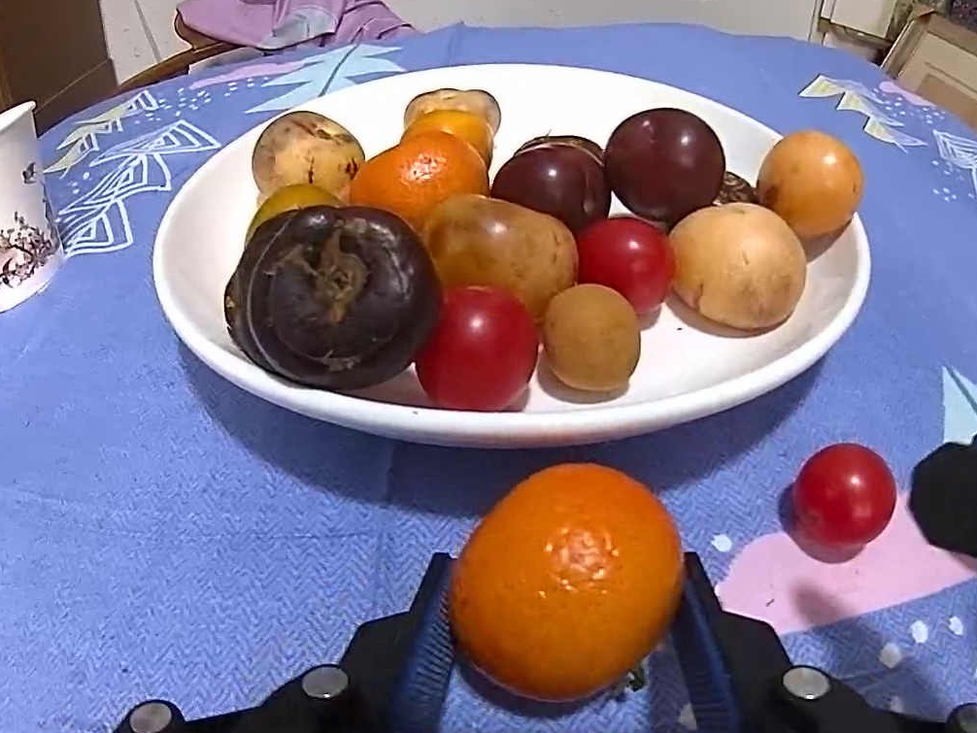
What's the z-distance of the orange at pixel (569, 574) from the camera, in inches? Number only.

3.6

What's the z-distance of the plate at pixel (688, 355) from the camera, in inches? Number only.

6.9

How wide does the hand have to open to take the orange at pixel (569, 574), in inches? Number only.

1.7

